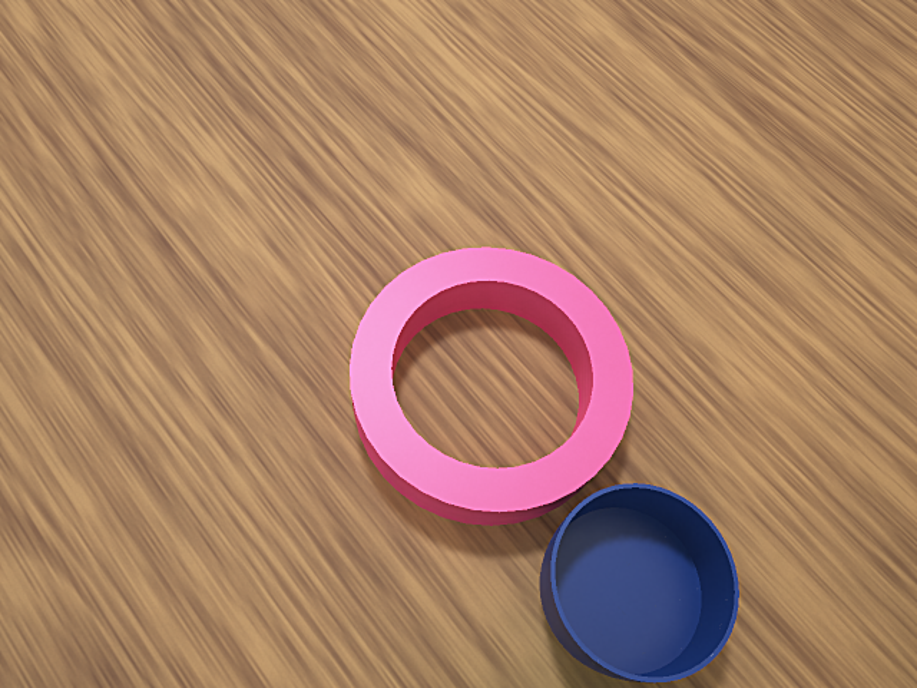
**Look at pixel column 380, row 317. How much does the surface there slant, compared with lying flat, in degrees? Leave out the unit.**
0

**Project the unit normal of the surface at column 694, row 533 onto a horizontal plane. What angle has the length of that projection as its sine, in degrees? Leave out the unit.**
87

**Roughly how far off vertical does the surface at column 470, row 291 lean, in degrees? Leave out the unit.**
0

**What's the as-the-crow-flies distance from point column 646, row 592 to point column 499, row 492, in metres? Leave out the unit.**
0.066

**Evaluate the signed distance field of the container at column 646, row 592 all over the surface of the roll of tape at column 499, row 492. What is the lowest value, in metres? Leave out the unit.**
0.005

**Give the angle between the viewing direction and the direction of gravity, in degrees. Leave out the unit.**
25

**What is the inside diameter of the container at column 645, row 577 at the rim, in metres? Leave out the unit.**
0.060

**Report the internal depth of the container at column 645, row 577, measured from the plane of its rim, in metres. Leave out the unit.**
0.026

